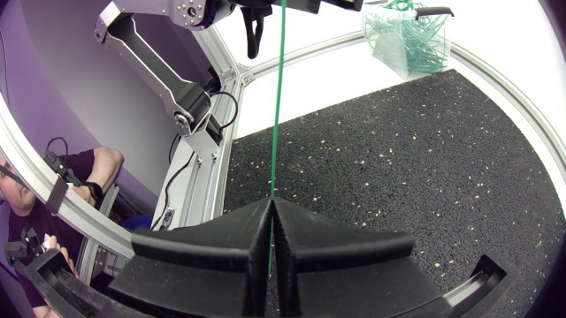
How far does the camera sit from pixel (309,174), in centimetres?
31 cm.
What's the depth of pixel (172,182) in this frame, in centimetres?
48 cm.
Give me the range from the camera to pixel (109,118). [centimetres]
109 cm.
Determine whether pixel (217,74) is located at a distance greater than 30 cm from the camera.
Yes.
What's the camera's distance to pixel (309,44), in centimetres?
66 cm.
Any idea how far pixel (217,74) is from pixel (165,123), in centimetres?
132 cm.
